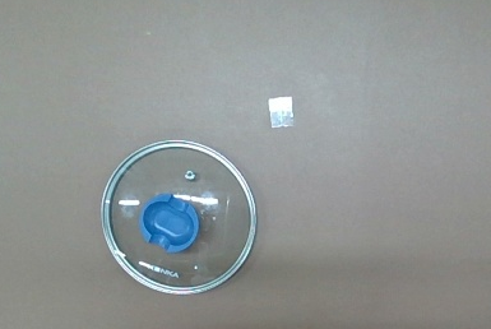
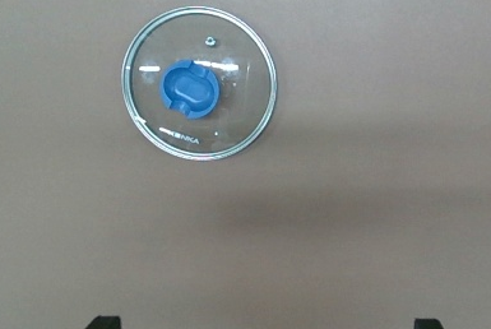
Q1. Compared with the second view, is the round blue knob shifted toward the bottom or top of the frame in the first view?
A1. bottom

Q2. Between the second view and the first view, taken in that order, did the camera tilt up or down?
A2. up

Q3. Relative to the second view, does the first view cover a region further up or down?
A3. up

